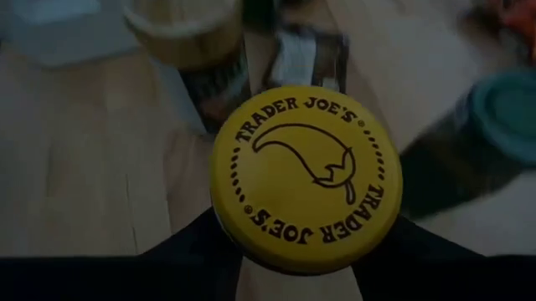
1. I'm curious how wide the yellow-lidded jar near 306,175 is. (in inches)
It measures about 1.9in.
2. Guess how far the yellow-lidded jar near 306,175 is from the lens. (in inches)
The depth is 2.6in.
